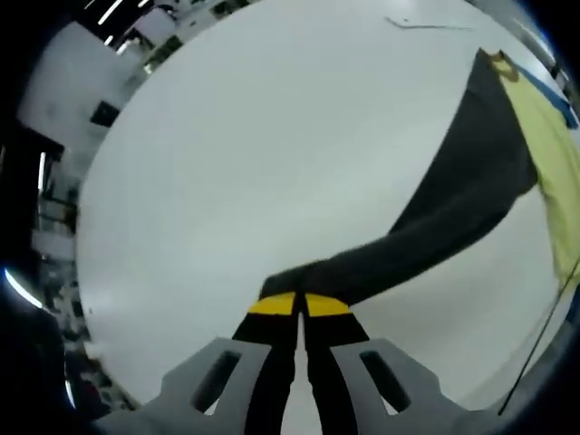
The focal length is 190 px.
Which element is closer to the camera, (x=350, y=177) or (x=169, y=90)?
(x=350, y=177)

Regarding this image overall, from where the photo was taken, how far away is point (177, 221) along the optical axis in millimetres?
199

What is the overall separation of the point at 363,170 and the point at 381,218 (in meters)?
0.041

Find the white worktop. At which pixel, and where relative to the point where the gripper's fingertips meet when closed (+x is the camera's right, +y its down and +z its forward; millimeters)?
(271, 153), offset (-23, -106, 51)

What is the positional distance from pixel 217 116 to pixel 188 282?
0.683ft

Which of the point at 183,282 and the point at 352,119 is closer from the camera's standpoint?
the point at 352,119

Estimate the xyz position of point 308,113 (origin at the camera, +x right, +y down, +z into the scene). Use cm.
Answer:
(1.1, -9.8, 17.4)

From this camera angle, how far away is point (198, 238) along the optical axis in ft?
0.601

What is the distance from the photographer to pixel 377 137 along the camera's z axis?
148 mm

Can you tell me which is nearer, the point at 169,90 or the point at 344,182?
the point at 344,182

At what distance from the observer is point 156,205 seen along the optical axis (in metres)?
0.221

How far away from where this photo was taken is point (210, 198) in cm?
18.8

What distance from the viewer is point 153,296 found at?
0.195 metres

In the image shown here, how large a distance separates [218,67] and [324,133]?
276mm

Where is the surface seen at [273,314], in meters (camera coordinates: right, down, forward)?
(-0.012, 0.049, 0.082)

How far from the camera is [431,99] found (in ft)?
0.452

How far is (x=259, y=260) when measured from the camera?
157mm

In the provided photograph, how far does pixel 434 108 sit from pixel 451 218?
0.113 m

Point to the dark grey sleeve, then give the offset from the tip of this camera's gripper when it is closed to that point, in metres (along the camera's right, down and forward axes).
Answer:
[453, 208], offset (0.126, -0.053, -0.008)
